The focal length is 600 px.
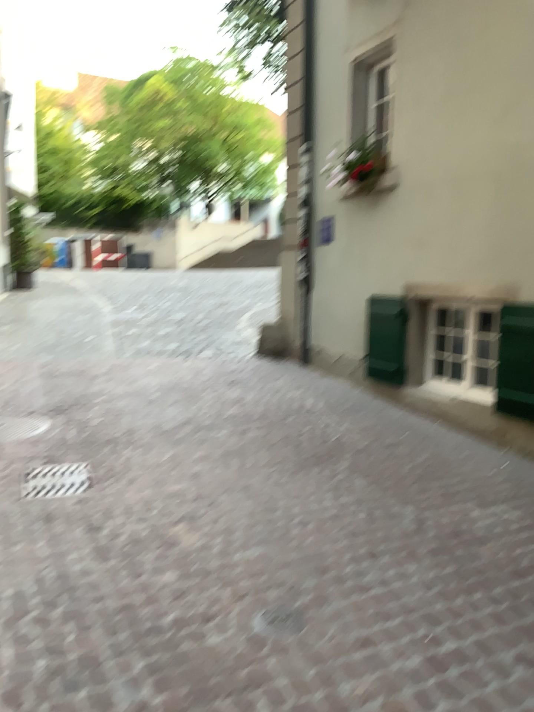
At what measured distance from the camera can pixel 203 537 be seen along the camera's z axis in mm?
3082

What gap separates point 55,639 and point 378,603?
1298 millimetres

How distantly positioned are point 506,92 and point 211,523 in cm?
358

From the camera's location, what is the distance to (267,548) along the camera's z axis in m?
2.98

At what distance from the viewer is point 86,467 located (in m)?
4.01

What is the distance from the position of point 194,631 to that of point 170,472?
169 cm

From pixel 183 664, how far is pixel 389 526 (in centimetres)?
148

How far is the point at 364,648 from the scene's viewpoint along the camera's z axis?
7.39 ft

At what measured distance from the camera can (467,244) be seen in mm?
4723

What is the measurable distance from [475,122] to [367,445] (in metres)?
2.59

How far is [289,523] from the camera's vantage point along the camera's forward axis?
10.7 feet

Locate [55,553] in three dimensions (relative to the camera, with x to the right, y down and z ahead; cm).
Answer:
(-102, 96, 287)

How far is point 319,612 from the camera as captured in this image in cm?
247

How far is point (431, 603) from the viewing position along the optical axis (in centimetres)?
253

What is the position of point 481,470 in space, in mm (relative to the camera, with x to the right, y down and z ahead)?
(1440, 785, 4035)

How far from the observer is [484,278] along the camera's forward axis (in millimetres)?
4633

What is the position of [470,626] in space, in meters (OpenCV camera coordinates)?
(0.81, 1.09, 2.39)
